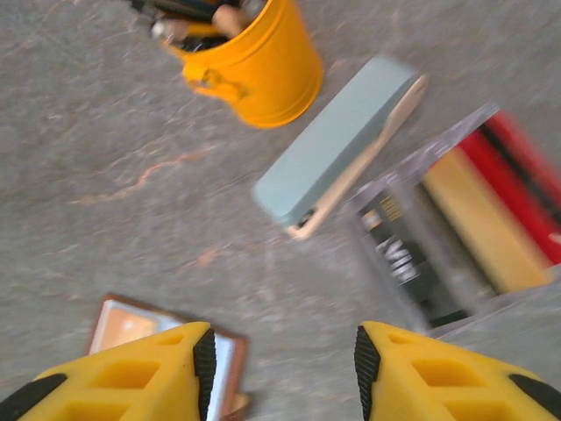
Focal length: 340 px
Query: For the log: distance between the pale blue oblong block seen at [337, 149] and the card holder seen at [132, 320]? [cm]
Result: 23.8
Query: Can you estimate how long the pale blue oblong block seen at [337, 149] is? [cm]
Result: 14.2
